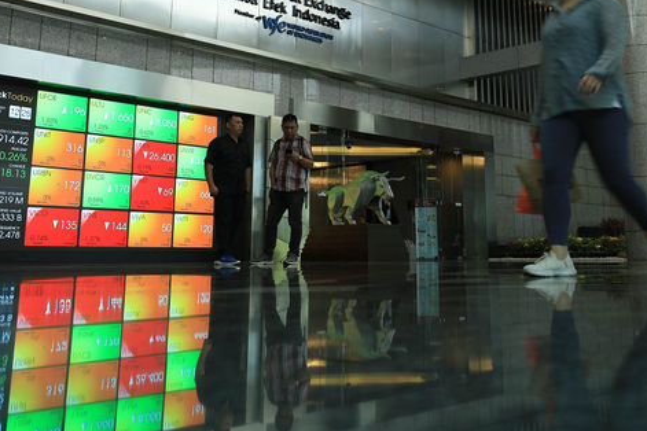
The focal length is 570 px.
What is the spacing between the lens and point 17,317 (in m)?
1.81

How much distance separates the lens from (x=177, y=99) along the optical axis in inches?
394

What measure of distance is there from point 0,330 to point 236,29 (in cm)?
1017

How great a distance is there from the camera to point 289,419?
2.38 feet

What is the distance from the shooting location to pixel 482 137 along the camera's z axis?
15485mm

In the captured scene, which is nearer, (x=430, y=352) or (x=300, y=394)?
(x=300, y=394)

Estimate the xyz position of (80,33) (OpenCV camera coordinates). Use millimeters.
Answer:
(-3981, -2983, 9256)

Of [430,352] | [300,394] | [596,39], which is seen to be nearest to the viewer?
[300,394]

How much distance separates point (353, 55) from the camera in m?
12.7

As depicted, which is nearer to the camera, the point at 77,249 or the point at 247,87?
the point at 77,249

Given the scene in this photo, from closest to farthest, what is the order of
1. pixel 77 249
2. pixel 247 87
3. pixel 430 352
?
pixel 430 352, pixel 77 249, pixel 247 87

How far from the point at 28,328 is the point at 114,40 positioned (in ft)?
29.9

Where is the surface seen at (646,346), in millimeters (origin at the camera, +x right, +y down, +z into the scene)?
(674, 273, 1207)

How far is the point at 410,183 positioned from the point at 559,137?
11.7m

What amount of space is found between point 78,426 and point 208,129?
33.8ft

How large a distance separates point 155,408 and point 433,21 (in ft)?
49.0

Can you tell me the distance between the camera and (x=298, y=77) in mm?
11937

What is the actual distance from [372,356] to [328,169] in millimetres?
11168

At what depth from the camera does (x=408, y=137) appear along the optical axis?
13707 millimetres

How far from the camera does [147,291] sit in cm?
291

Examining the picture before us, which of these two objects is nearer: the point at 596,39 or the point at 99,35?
the point at 596,39

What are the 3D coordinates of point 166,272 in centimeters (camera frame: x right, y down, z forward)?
(-145, 52, 533)

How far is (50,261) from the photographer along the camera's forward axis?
8.85 metres
